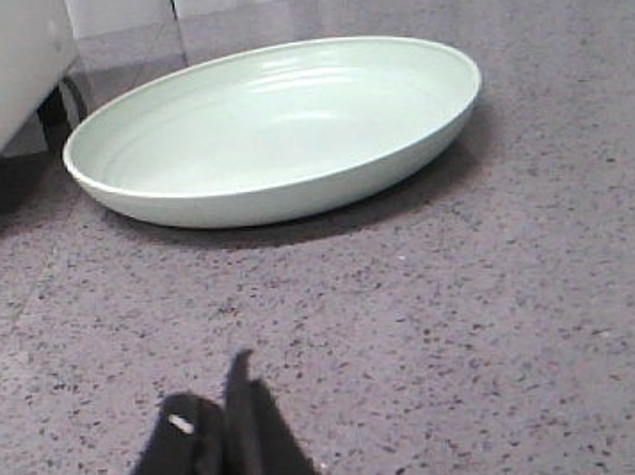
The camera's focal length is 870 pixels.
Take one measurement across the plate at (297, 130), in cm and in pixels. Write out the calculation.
True size ≈ 18.3 cm
Edges: (72, 174), (475, 93)
Apparent size = √((475 - 72)² + (174 - 93)²) = 411 px
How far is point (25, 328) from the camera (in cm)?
33.1
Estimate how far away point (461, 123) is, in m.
0.359
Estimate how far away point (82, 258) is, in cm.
37.4
